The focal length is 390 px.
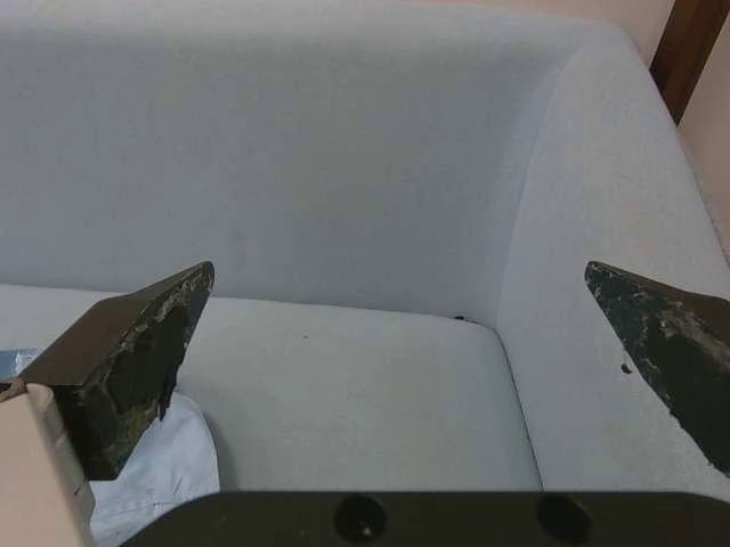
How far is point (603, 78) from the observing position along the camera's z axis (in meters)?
0.34

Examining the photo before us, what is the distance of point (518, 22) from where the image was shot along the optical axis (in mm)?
369

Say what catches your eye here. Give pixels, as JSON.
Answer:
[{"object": "shirt", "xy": [154, 472]}]
